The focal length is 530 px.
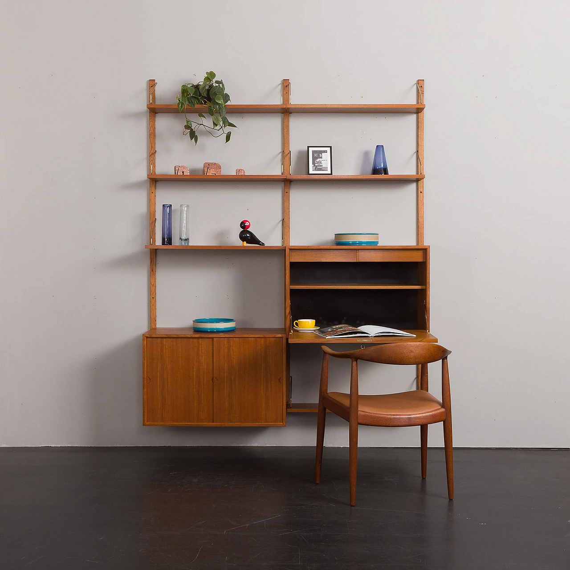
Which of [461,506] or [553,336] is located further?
[553,336]

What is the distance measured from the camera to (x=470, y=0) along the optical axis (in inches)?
143

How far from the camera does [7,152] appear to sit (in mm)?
3717

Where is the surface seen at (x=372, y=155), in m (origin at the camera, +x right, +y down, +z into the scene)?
(0.60, -0.90, 3.70)

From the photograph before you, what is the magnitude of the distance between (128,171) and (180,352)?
1.33 m

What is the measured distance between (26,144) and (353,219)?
7.66 feet

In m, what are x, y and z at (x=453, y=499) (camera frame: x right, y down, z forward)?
(0.89, 1.13, 2.80)

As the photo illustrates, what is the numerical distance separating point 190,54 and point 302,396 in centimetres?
248

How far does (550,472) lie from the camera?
3.22m

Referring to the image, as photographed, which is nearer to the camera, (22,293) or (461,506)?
(461,506)

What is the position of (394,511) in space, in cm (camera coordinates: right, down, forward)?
(54, 112, 264)

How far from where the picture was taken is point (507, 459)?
11.4ft

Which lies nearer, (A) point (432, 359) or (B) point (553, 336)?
(A) point (432, 359)

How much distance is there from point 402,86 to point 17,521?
3.44 m

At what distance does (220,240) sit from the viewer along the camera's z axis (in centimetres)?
373

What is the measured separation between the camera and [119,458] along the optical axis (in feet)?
11.4

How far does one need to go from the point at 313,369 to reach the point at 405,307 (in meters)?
0.77

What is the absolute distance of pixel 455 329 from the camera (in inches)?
147

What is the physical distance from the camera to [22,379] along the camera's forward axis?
148 inches

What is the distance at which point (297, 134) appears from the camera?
3.69 metres

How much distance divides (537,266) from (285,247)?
1766 mm
